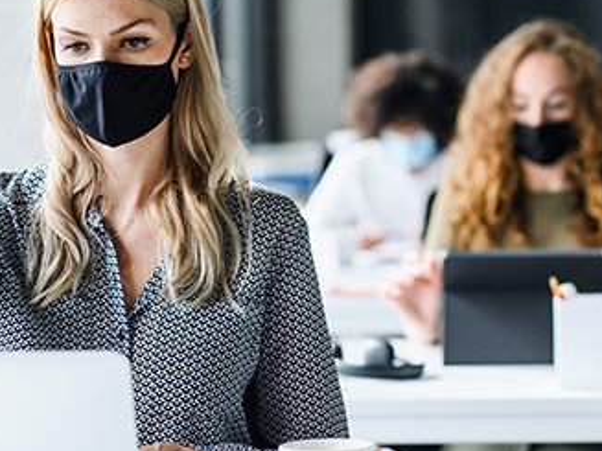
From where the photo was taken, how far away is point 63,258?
1.88 m

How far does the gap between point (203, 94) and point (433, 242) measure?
139 cm

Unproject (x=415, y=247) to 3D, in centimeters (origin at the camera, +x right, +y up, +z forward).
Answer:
(32, -6, 434)

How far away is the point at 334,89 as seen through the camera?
8.36 meters

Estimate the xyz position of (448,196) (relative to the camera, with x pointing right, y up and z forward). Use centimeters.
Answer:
(31, 6, 326)

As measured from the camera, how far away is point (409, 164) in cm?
487

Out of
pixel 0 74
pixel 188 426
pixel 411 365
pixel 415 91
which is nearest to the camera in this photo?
pixel 188 426

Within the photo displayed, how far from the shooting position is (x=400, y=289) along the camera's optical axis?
2.85 m

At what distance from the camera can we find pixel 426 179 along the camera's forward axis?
16.0 feet

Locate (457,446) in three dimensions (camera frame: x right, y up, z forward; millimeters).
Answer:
(284, -401, 2809)

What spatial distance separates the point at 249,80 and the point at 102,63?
20.5 ft

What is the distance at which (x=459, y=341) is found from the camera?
2640 millimetres

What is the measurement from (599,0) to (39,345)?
7159 mm

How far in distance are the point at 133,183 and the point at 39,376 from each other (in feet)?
2.08

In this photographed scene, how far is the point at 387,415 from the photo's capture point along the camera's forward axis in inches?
94.7

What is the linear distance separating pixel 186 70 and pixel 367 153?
117 inches

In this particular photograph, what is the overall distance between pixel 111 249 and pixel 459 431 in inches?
29.0

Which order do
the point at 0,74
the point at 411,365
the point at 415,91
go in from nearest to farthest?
the point at 411,365, the point at 0,74, the point at 415,91

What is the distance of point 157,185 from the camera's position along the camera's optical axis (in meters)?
1.97

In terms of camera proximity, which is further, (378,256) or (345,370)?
(378,256)

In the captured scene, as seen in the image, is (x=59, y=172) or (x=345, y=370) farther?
(x=345, y=370)

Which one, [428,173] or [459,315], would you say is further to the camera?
[428,173]

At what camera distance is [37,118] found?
155 inches
